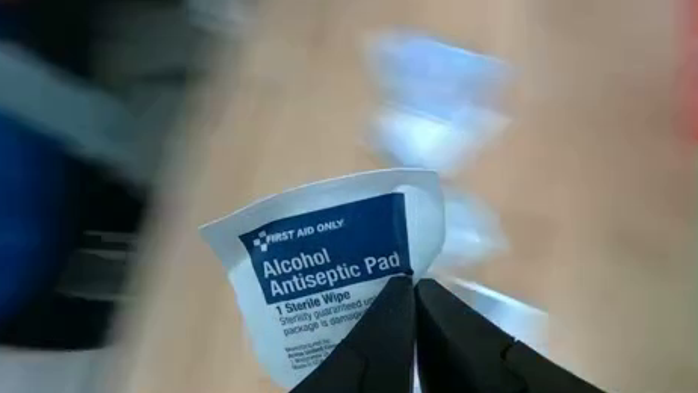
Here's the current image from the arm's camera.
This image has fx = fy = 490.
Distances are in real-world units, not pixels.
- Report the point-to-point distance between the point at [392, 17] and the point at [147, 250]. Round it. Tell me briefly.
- I get 13 inches.
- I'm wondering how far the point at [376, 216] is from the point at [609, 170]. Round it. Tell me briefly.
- ~9 inches
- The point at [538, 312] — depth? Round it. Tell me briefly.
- Roughly 11 inches.
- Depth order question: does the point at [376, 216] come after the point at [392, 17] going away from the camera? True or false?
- False.
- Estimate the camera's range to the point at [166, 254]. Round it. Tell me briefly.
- Somewhere near 20 inches.
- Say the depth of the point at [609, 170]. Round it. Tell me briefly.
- 12 inches from the camera.
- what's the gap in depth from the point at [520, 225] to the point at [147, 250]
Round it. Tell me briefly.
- It's 8 inches farther away.
